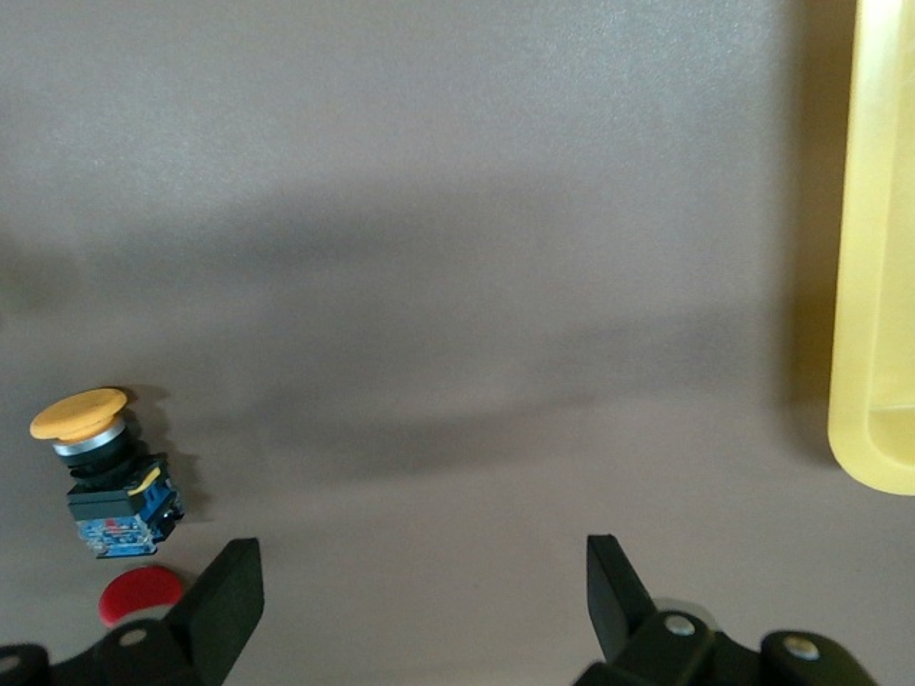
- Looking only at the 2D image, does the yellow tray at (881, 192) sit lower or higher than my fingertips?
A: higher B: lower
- A
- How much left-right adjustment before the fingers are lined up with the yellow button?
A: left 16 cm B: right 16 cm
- A
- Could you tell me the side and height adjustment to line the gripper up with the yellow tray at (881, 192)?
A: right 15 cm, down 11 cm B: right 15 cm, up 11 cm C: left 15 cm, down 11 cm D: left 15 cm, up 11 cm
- B
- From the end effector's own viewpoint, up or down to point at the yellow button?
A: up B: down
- A
